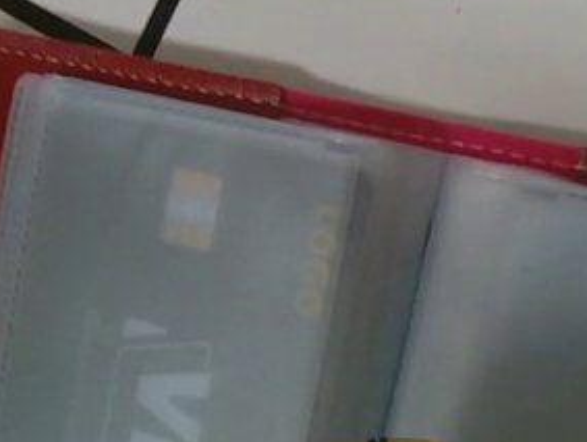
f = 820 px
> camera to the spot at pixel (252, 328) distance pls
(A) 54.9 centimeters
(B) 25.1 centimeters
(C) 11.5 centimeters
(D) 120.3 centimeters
(C)
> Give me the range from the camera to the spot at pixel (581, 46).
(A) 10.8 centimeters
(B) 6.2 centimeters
(A)
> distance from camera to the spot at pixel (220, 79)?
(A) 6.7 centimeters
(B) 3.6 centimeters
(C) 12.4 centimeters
(C)
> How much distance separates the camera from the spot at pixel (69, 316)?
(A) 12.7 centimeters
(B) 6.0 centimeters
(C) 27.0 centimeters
(A)
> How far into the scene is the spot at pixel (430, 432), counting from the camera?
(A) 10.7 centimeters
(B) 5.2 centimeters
(A)
